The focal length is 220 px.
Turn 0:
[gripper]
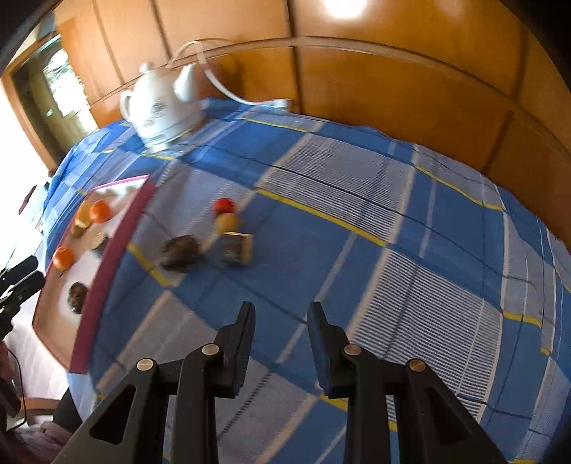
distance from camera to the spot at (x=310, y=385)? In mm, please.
150 millimetres or so.
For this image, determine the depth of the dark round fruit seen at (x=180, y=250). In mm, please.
I'd estimate 199 millimetres.
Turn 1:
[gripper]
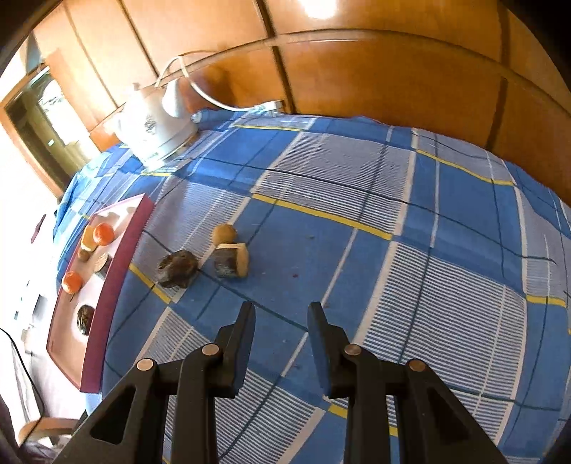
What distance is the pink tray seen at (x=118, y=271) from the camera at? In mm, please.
Roughly 224 millimetres.
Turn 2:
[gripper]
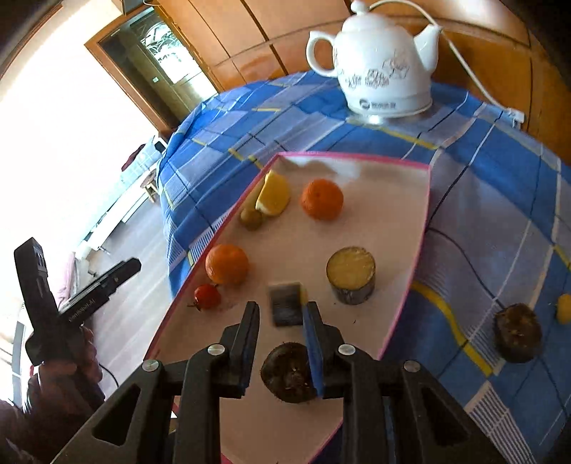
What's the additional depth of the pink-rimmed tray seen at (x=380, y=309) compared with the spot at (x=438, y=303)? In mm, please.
It's 28 millimetres farther away.
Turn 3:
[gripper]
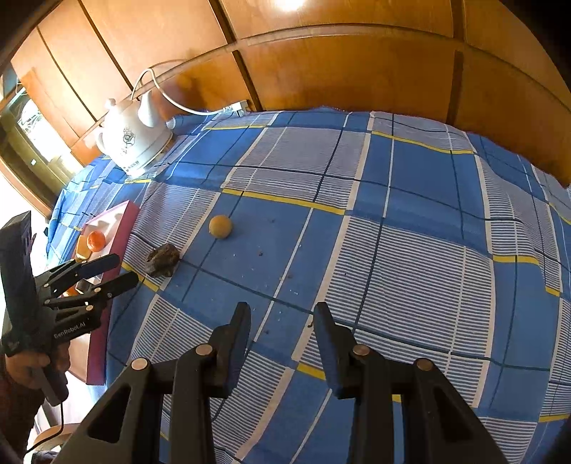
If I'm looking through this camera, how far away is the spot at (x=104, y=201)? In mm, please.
About 405 millimetres.
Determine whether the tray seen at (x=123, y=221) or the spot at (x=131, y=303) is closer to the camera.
The spot at (x=131, y=303), I think.
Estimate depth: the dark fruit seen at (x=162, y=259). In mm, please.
219 millimetres or so.
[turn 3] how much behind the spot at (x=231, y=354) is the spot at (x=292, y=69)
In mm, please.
Around 219 millimetres deeper.
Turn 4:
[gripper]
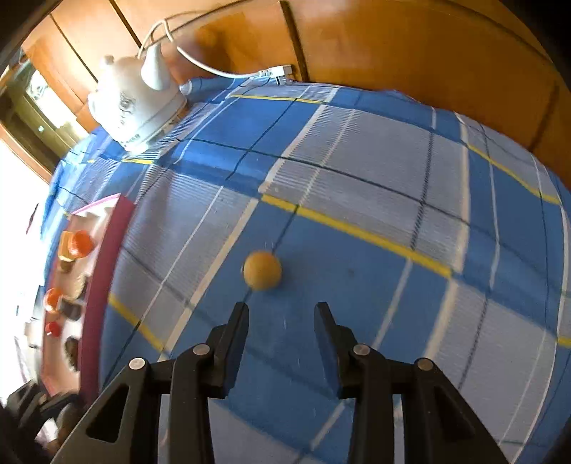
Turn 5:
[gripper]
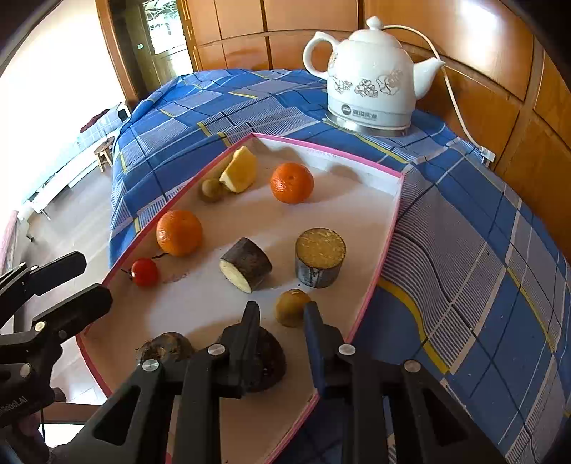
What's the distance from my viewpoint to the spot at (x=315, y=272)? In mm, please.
Depth: 142 millimetres.
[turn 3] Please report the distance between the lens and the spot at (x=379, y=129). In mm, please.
Roughly 268 millimetres.
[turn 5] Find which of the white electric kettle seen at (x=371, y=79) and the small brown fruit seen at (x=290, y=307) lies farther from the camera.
The white electric kettle is deeper.
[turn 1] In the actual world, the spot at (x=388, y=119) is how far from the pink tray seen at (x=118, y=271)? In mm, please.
approx 474 millimetres
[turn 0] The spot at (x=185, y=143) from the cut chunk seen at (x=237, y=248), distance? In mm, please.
Around 307 millimetres.
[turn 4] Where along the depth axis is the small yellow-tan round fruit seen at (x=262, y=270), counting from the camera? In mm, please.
The depth is 139 millimetres.
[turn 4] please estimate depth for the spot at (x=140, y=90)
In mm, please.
Close to 209 millimetres.
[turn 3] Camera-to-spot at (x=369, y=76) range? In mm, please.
Depth: 255 millimetres.
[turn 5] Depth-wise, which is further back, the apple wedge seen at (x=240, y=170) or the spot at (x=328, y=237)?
The apple wedge seen at (x=240, y=170).
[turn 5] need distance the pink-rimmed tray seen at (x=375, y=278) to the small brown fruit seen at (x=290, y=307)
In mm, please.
They're about 57 millimetres apart.
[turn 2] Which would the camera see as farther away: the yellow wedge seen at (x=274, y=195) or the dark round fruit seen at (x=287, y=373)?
The yellow wedge sits farther back.
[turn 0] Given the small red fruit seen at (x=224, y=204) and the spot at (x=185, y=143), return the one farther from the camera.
The spot at (x=185, y=143) is more distant.
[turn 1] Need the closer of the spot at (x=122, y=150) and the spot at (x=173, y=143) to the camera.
It looks like the spot at (x=173, y=143) is nearer.
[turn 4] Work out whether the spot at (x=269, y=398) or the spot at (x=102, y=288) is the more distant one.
The spot at (x=102, y=288), by depth.
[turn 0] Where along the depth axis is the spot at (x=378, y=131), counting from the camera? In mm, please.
It's about 323 millimetres away.
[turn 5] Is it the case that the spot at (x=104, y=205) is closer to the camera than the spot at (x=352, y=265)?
no
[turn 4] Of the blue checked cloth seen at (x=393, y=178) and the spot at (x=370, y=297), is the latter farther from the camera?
no
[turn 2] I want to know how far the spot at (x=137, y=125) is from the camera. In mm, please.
I'd estimate 1816 millimetres.
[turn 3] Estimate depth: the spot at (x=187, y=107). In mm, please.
Depth: 440 millimetres.
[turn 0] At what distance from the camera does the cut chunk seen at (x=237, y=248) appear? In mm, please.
Approximately 192 millimetres.
